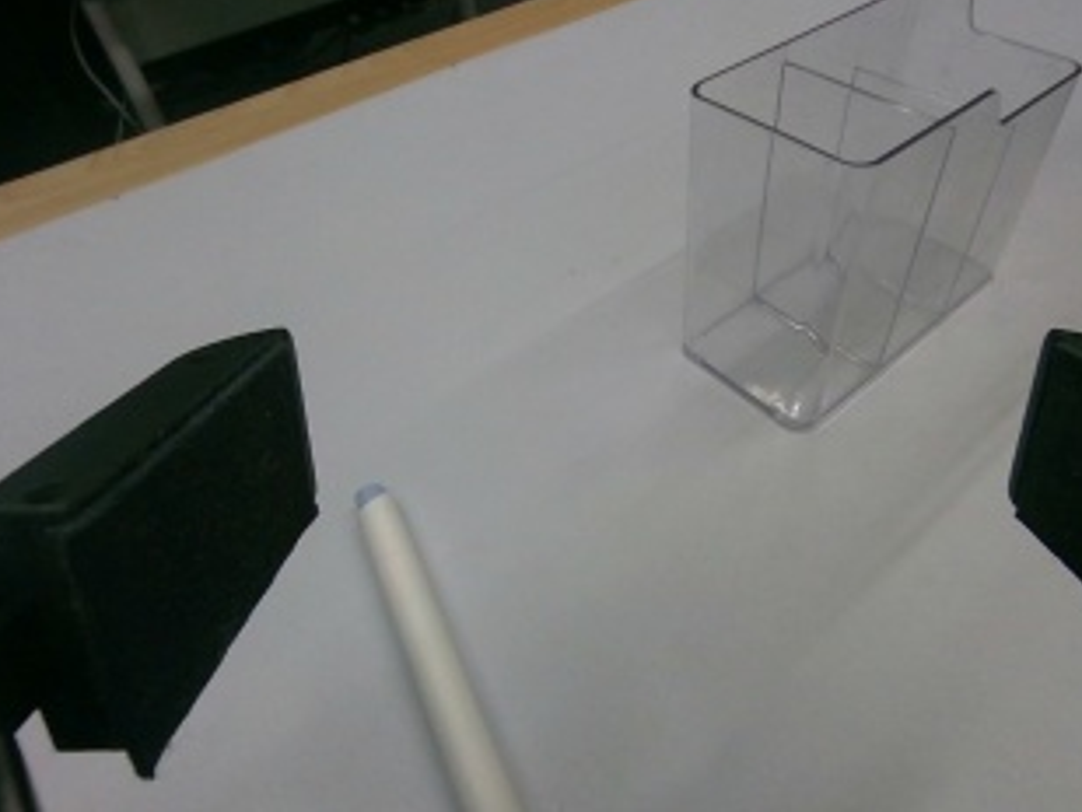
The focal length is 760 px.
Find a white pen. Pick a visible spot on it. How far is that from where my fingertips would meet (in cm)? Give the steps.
Where the fingertips would meet: at (643, 359), depth ≈ 10.8 cm
White pen: at (432, 656), depth ≈ 20.3 cm
Ahead = object depth - fingertip depth = 20.3 - 10.8 = 9.5 cm
Right of the fingertips ≈ -5.2 cm
Down from the fingertips ≈ 7.5 cm
Distance = √(ahead² + right² + down²) = √(9.5² + (-5.2)² + 7.5²) = 13.2 cm
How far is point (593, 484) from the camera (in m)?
0.251
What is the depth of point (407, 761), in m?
0.193
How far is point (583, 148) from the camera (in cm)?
39.8
